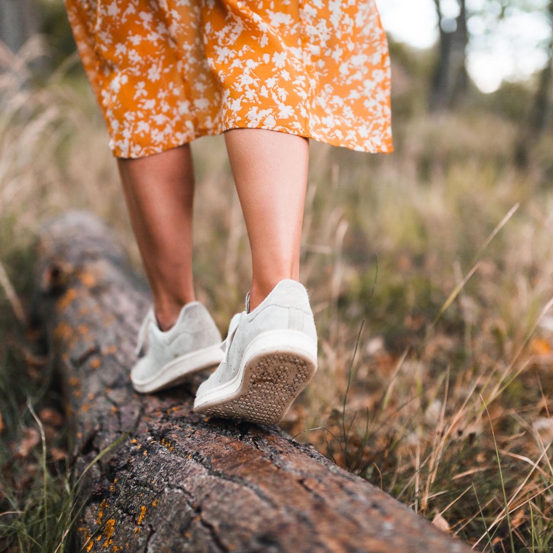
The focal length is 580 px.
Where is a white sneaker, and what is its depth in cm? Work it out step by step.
Pixel: (263, 358)
Opposite edges: (227, 418), (305, 290)
Size in pixels = √((305 − 227)² + (418 − 290)²) = 150 px
Real size ≈ 18.5 cm
Distance from the camera = focal length × real size / size in pixels = 580 × 18.5 / 150 = 71.5 cm
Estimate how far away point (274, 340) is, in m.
0.67
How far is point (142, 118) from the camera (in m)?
0.86
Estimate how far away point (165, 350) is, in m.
0.93
